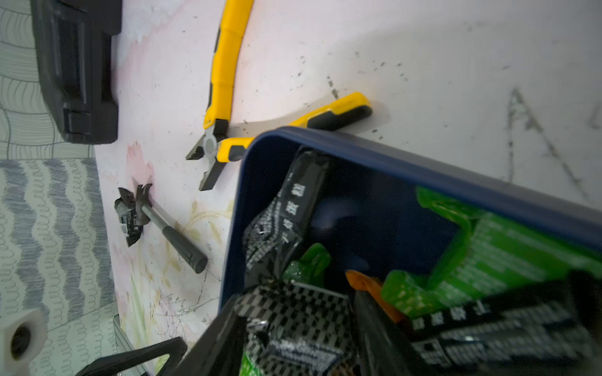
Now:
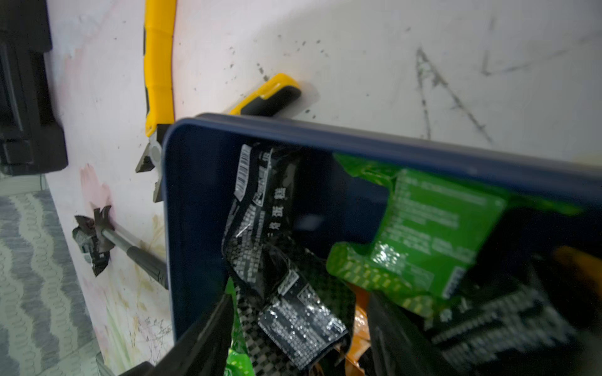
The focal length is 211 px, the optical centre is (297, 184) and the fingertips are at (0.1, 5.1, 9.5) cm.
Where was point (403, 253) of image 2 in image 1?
[470, 296]
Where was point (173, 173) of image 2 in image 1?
[248, 176]
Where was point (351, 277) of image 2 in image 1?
[403, 306]
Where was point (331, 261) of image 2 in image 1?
[386, 287]
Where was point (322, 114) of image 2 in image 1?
[390, 136]
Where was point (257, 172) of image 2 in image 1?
[320, 185]
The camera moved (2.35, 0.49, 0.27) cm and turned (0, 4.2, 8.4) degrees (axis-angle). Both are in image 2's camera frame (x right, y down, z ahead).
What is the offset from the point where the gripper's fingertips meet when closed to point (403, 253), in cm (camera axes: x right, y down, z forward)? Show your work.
Same point in image 1: (470, 296)
Lens distortion: small
Without the rotation = (470, 296) rotated by (0, -4.2, -8.4) degrees = (459, 266)
Parallax in x = 459 - 403 = 56 px
Pixels from centre = 459 - 297 = 162 px
Depth = (focal length * move right - pixels from centre * move ahead) / parallax = (211 * 2.35 - 162 * 0.27) / 56 = (495.85 - 43.74) / 56 = 452.11 / 56 = 8.1 cm
Right of the camera = (x - centre x) * depth / focal length = (403 - 297) * 8.1 / 211 = 4.1 cm
Down from the camera = (y - centre y) * depth / focal length = (253 - 184) * 8.1 / 211 = 2.6 cm
From the fingertips = (right, down, depth) - fingertips = (4.1, 2.6, 8.1) - (0.1, 5.1, 9.5) = (4.0, -2.5, -1.4) cm
Is that point where the fingertips would close? no
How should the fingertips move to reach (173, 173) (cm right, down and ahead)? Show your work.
Same point in image 1: (248, 176)
Lens distortion: small
Without the rotation = (248, 176) rotated by (0, -4.2, -8.4) degrees = (231, 184)
Parallax in x = 231 - 173 = 58 px
Pixels from centre = 231 - 297 = -66 px
Depth = (focal length * move right - pixels from centre * move ahead) / parallax = (211 * 2.35 - (-66) * 0.27) / 58 = (495.85 - (-17.82)) / 58 = 513.67 / 58 = 8.9 cm
Right of the camera = (x - centre x) * depth / focal length = (173 - 297) * 8.9 / 211 = -5.2 cm
Down from the camera = (y - centre y) * depth / focal length = (173 - 184) * 8.9 / 211 = -0.5 cm
From the fingertips = (right, down, depth) - fingertips = (-5.2, -0.5, 8.9) - (0.1, 5.1, 9.5) = (-5.3, -5.6, -0.6) cm
Is that point where the fingertips would close? no
